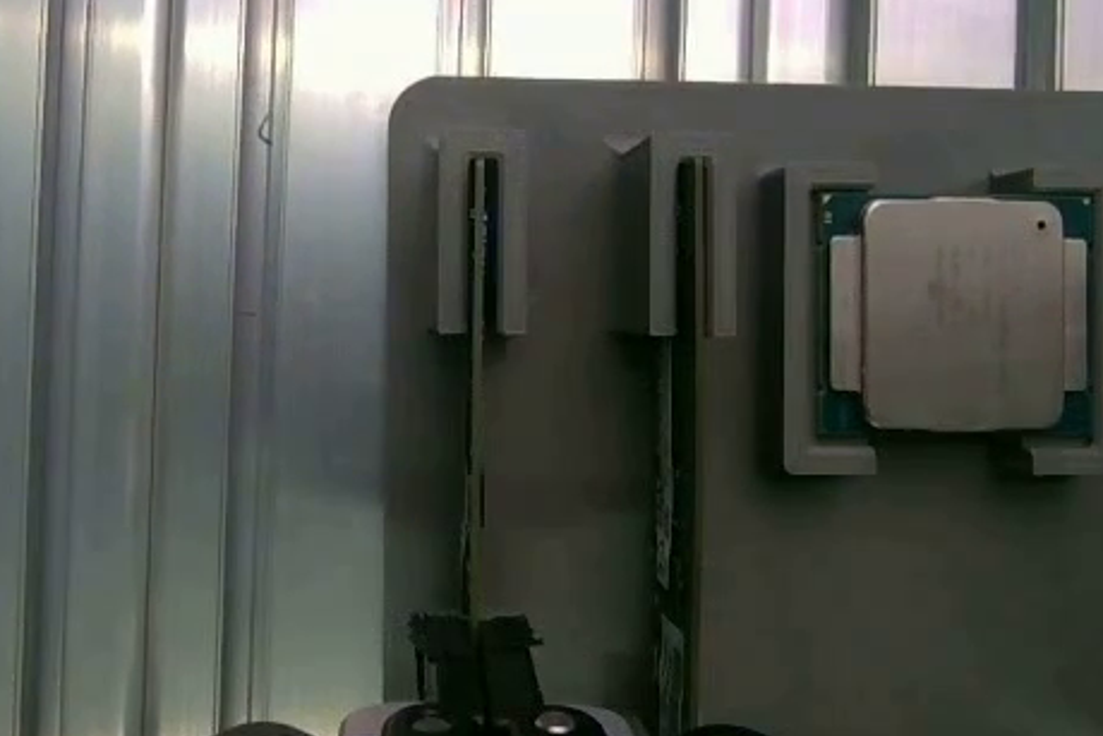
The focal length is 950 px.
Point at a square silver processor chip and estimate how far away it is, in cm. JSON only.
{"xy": [960, 272], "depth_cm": 17.2}
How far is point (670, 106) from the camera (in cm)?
18.6
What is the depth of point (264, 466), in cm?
18.8
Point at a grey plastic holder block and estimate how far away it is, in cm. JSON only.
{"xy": [468, 145], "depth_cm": 16.4}
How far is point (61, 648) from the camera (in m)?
0.19
